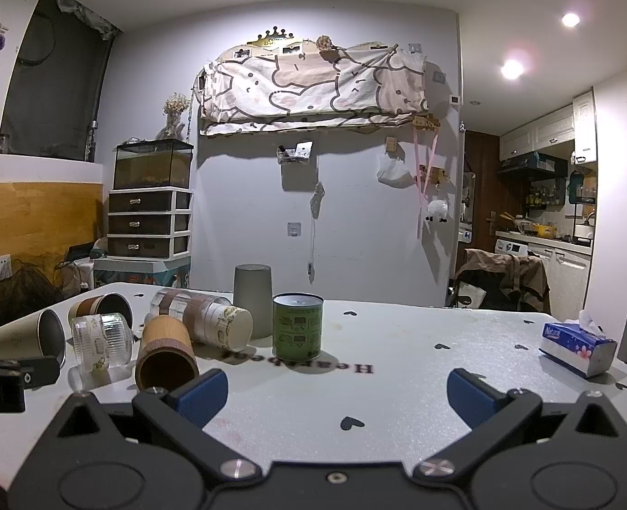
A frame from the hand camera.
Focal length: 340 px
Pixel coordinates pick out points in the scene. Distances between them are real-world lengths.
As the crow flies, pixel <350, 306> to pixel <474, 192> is 3.1 meters.
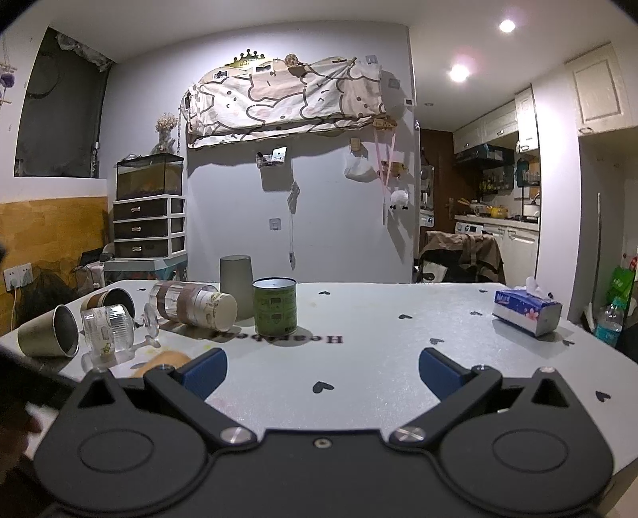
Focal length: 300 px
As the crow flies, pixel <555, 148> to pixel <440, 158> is 2.0 meters.
